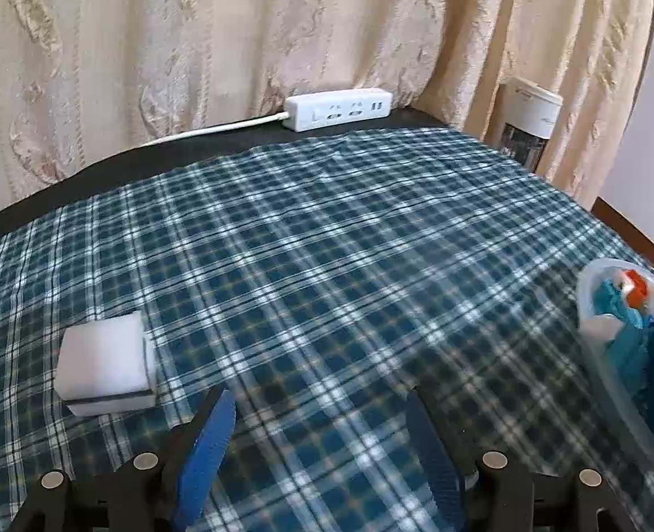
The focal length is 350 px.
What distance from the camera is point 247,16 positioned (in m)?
0.332

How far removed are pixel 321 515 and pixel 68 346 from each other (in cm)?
15.5

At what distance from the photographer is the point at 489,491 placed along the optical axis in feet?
0.205

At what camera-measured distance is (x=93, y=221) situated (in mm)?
273

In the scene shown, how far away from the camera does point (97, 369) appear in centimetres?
13.9

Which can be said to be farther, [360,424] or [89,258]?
[89,258]

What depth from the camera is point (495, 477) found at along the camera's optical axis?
64 millimetres

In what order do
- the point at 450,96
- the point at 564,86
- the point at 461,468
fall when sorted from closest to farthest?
the point at 461,468 < the point at 450,96 < the point at 564,86

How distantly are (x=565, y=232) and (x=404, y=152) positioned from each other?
219 mm

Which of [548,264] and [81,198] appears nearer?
[548,264]

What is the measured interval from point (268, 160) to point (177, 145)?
0.123 metres

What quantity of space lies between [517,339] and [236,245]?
0.708 ft

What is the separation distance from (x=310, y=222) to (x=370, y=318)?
0.351 ft

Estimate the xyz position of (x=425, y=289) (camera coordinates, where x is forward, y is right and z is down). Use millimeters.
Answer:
(236, 69, 16)

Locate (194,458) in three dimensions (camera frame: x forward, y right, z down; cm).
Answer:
(7.5, -3.5, 4.9)

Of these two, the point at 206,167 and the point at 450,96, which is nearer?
the point at 206,167

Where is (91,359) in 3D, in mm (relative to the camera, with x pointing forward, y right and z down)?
(141, -120, 44)

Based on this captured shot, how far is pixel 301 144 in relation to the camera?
0.407m

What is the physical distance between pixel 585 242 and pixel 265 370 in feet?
1.206

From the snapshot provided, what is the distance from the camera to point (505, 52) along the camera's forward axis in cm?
49.2

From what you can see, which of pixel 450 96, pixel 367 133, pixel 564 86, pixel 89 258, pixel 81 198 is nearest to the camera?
pixel 89 258

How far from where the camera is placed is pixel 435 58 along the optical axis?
505mm

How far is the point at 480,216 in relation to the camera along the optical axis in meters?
0.320
